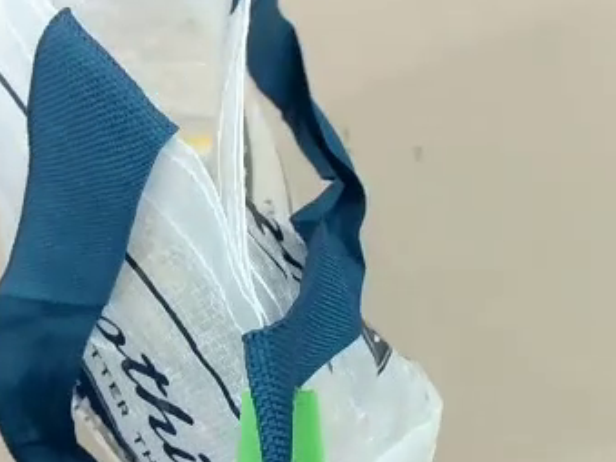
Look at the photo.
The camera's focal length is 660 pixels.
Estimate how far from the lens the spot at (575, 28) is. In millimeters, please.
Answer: 539
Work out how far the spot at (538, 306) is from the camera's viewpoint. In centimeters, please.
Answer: 51.8
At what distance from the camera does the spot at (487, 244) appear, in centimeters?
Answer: 51.9
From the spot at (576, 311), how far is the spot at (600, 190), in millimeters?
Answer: 107
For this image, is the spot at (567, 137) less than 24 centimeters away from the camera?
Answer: No.
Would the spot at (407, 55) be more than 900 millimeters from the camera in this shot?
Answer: No.
